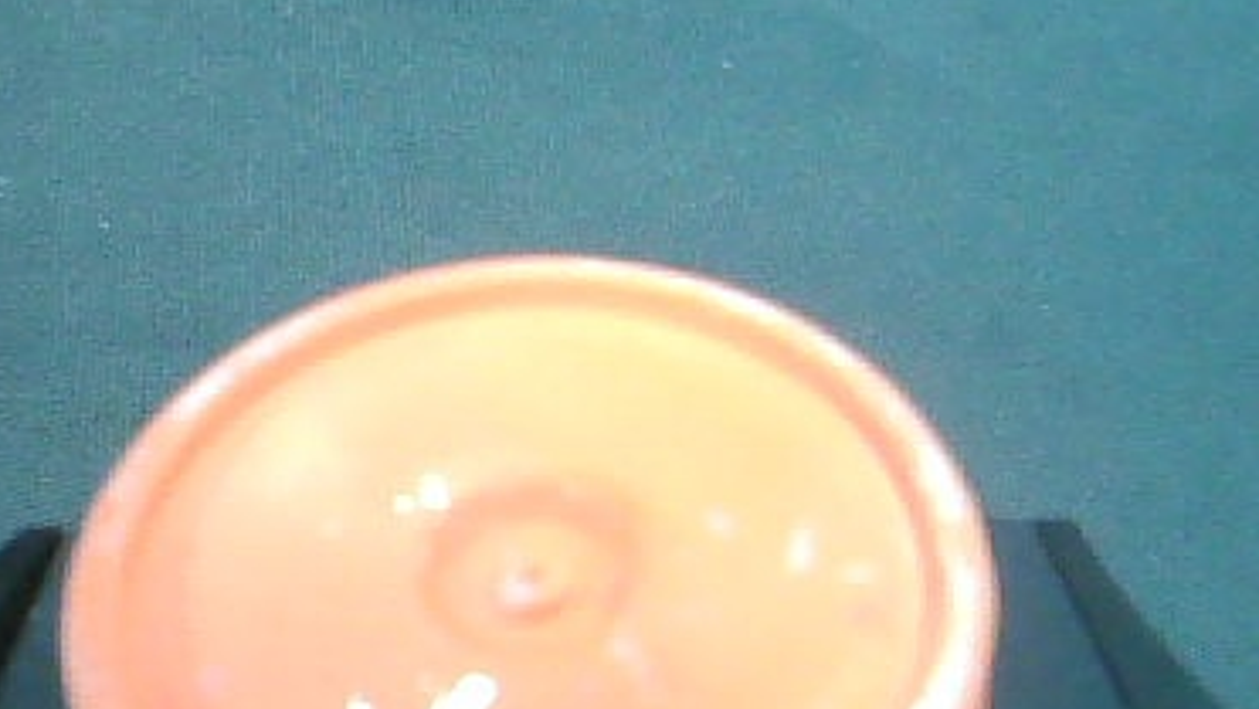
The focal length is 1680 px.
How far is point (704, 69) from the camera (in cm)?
55.7
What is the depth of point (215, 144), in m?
0.531
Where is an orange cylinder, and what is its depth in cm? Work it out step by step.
Pixel: (534, 619)
Edges: (66, 651), (989, 651)
Size in the image = 989 - 66 = 923 px
Real size ~ 4.4 cm
Distance from the camera = focal length * real size / size in the image = 1680 * 4.4 / 923 = 8.0 cm
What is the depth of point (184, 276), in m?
0.496
